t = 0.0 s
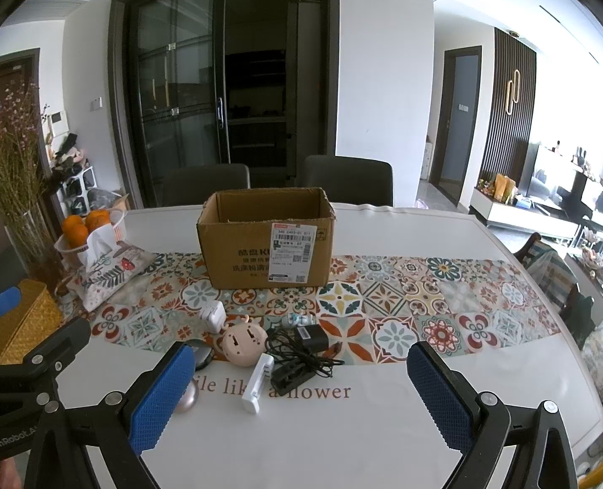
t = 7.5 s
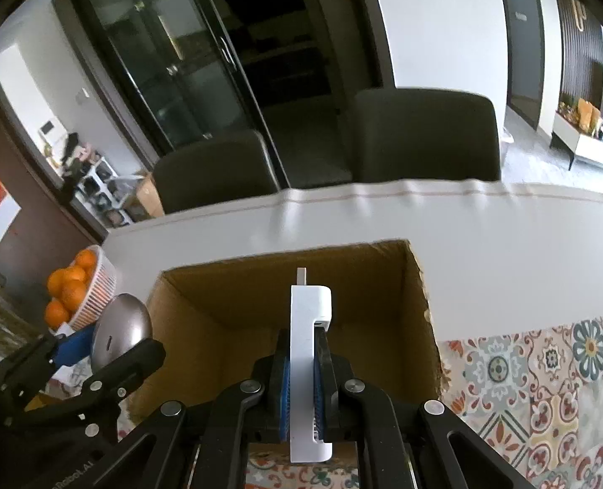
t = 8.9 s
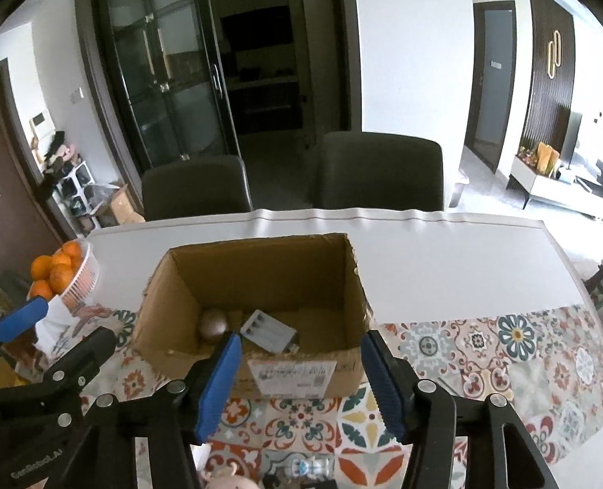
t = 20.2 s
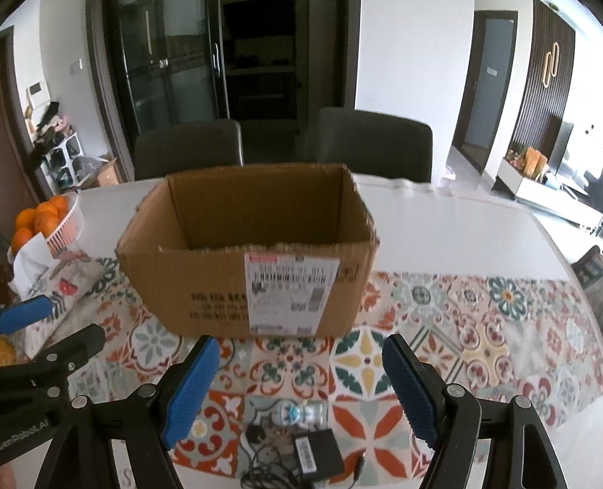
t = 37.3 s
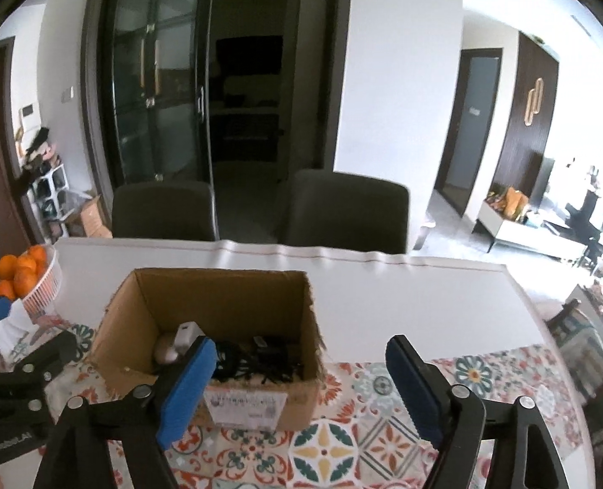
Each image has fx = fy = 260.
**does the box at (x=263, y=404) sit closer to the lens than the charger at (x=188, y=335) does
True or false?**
True

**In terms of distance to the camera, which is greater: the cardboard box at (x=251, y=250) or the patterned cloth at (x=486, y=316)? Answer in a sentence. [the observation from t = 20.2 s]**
The patterned cloth is farther.

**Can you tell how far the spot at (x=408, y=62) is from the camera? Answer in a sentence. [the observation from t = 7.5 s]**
That's 86.8 cm.

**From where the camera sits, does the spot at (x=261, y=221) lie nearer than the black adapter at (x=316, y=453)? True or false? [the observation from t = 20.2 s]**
False

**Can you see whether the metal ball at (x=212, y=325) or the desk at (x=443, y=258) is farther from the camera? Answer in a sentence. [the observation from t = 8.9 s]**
The desk is further away.

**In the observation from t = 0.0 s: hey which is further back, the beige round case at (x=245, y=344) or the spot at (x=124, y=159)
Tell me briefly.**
The spot at (x=124, y=159).

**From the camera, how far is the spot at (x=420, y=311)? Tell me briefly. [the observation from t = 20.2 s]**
Estimated at 32.6 cm.

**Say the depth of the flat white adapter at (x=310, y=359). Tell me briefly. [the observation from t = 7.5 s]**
9.5 cm.

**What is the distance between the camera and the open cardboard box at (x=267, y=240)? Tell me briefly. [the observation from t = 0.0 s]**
Maybe 44.3 cm.

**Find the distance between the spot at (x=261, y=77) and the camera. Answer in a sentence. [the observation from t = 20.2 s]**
Its depth is about 261.3 cm.

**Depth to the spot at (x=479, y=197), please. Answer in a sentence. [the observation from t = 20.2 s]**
I'd say 56.6 cm.

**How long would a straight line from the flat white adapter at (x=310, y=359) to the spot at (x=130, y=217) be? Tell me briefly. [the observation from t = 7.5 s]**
Looks like 204.7 cm.

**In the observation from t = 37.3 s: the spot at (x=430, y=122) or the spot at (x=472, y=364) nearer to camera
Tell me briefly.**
Looks like the spot at (x=472, y=364).

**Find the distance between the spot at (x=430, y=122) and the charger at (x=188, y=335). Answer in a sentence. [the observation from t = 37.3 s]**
My estimate is 143.4 cm.

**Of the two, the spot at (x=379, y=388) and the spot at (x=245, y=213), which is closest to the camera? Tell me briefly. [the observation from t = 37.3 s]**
The spot at (x=379, y=388), it seems.

